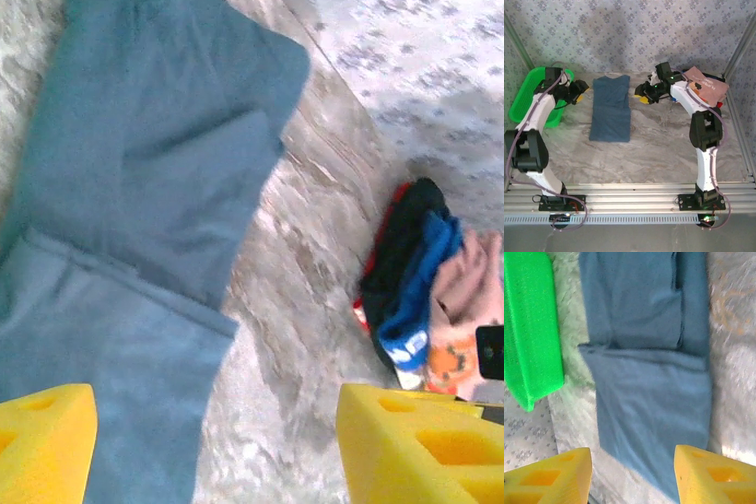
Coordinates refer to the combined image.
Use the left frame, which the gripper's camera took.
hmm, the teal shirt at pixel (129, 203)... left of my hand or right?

left

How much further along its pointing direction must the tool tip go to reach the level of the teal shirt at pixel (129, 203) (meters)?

0.204

